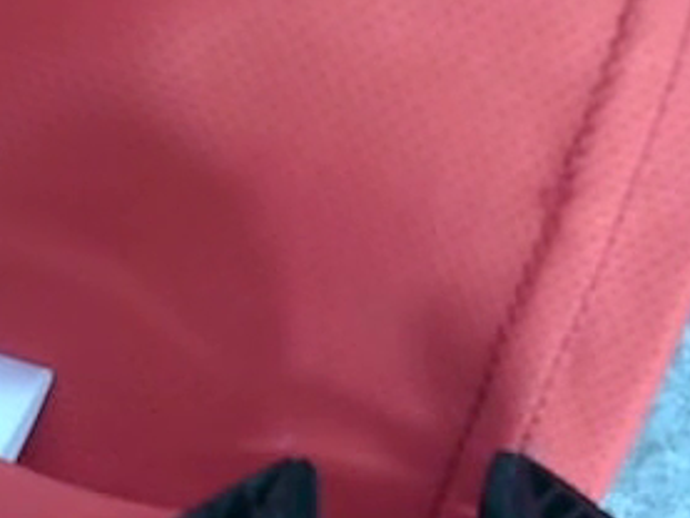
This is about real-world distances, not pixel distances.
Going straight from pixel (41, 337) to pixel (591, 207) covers 6.7 cm.
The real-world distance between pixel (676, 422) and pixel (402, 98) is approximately 5.8 cm.
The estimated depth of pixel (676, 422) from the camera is 14.6 cm.
